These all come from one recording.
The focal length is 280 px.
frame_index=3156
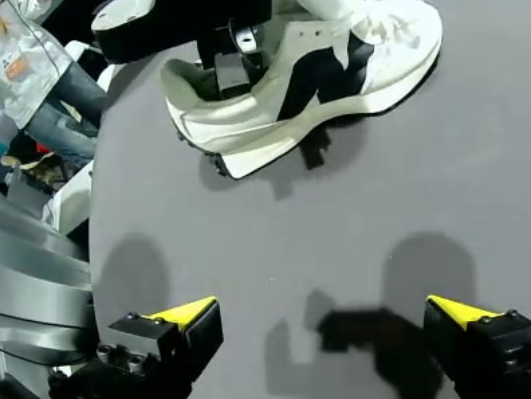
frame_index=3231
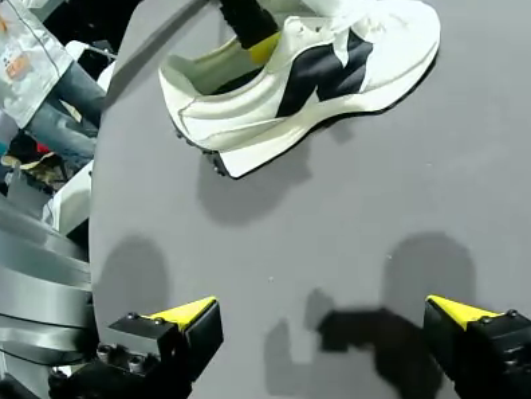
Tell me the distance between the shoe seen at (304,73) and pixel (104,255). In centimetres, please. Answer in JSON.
{"value_cm": 32.1}
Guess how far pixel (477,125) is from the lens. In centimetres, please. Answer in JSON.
{"value_cm": 20.6}
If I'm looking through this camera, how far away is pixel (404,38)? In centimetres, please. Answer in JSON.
{"value_cm": 21.0}
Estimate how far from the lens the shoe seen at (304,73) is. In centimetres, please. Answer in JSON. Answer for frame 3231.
{"value_cm": 20.5}
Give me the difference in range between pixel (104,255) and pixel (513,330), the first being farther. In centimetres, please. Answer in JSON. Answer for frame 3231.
{"value_cm": 27.5}
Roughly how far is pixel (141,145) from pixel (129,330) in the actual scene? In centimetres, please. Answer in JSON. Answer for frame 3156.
{"value_cm": 35.1}
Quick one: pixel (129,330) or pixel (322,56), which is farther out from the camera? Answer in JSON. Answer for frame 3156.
{"value": "pixel (322,56)"}
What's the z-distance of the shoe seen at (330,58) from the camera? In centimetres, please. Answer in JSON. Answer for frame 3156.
{"value_cm": 20.4}
